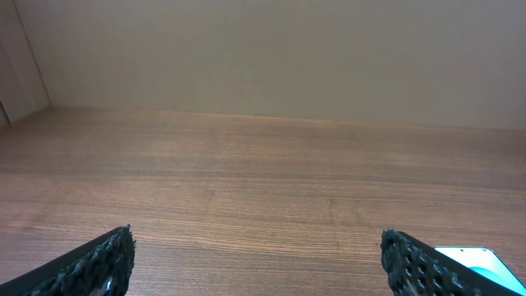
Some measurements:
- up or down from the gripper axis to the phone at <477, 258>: down
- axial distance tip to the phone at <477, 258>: 139 millimetres
